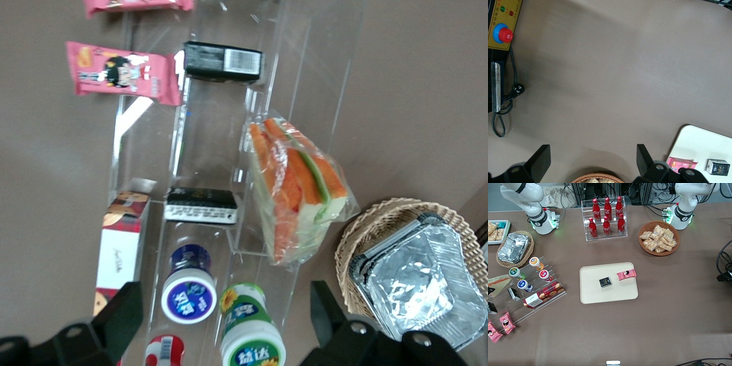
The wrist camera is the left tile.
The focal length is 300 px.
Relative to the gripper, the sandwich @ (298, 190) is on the right.
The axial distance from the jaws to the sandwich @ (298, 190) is 5.7 cm.
